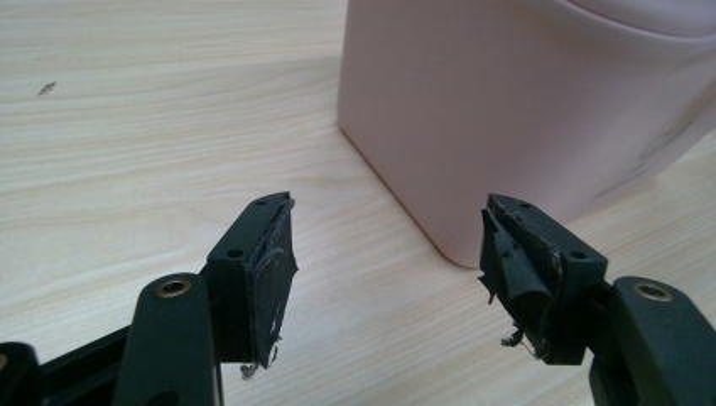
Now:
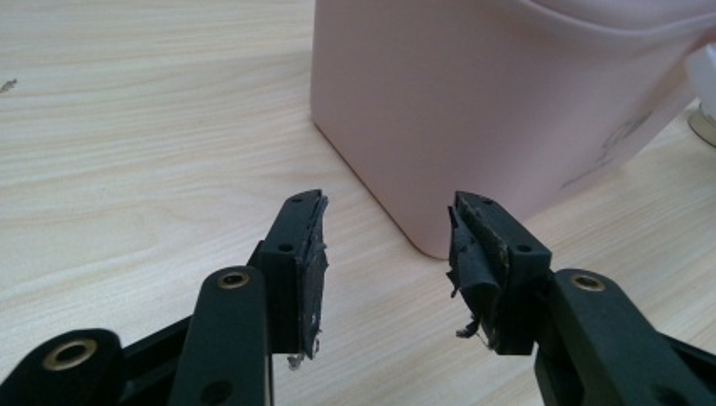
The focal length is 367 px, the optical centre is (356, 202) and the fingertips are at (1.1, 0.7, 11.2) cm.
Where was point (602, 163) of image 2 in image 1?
[636, 174]
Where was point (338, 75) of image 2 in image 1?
[369, 81]
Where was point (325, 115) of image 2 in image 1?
[351, 121]
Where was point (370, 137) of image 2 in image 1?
[399, 144]
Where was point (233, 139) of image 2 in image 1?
[261, 143]
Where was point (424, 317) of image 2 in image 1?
[452, 326]
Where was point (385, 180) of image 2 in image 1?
[413, 186]
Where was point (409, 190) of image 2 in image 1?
[438, 197]
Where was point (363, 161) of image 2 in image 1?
[391, 167]
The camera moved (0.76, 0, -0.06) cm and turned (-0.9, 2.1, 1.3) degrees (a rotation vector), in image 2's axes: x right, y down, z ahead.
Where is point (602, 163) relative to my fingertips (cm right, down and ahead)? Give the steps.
Match in image 1: (636, 174)
Lens distortion: small, but the point shifts too little to triangulate reliably
Estimated depth ≈ 21.8 cm
Right of the camera ≈ 14.8 cm
Down from the camera ≈ -2.3 cm
Offset = (right, down, depth) − fingertips = (14.8, -2.3, 21.8) − (1.1, 0.7, 11.2) = (13.7, -3.0, 10.6) cm
Between the fingers? no
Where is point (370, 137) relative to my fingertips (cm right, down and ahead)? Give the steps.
Match in image 1: (399, 144)
Lens distortion: small
With the camera's turn undone = (399, 144) rotated by (0.9, -2.1, -1.3) degrees = (384, 137)
Shift in x = 384 − 370 = 14 px
Pixels from centre = 384 − 356 = 28 px
Depth = (focal length × move right − pixels from centre × move ahead) ÷ shift = (367 × 0.76 − 28 × (-0.06)) ÷ 14 = (278.92 − (-1.68)) ÷ 14 = 280.6 ÷ 14 = 20.0 cm
Right of the camera = (x − centre x) × depth ÷ focal length = (370 − 356) × 20.0 ÷ 367 = 0.8 cm
Down from the camera = (y − centre y) × depth ÷ focal length = (137 − 202) × 20.0 ÷ 367 = -3.5 cm
Offset = (right, down, depth) − fingertips = (0.8, -3.5, 20.0) − (1.1, 0.7, 11.2) = (-0.3, -4.2, 8.8) cm
Between the fingers? no
